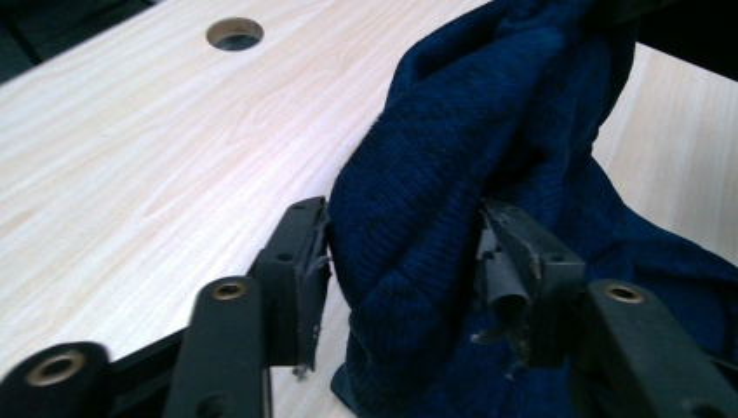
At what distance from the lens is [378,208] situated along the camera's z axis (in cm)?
10.8

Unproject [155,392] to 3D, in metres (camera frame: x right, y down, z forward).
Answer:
(-0.034, 0.029, 0.060)

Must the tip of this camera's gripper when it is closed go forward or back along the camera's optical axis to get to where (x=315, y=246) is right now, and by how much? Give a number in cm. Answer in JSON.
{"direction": "back", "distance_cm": 2.6}

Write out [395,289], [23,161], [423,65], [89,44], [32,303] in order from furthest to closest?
[89,44], [23,161], [32,303], [423,65], [395,289]

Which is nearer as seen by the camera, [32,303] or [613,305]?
[613,305]

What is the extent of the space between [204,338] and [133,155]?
253 mm

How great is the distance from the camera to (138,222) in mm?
235

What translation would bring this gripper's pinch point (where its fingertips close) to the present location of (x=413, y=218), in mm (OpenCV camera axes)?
(3, -5, -7)

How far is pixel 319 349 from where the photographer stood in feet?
0.678

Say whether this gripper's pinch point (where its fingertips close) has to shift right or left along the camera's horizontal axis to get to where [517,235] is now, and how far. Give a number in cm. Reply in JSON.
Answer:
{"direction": "right", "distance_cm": 2.3}

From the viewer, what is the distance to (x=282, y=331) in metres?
0.076

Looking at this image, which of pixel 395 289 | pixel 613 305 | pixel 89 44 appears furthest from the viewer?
pixel 89 44

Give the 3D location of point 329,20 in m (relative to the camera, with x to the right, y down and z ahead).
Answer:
(-0.038, -0.183, 0.363)

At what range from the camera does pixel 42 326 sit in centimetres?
19.9

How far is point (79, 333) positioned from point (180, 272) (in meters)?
0.056

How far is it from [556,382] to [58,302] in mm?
270

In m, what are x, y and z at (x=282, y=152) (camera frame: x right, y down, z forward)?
(-0.062, -0.041, 0.273)

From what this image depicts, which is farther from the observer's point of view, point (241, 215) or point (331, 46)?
point (331, 46)

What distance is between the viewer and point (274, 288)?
74 millimetres

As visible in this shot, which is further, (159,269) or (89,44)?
(89,44)

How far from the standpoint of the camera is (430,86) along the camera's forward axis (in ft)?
0.364

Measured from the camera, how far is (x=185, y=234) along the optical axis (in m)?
0.234

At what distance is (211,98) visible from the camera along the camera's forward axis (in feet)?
0.971

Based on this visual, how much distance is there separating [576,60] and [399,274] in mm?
96

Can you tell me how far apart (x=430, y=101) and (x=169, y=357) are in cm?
8.9

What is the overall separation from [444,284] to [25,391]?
86mm

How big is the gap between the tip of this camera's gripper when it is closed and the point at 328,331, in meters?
0.120
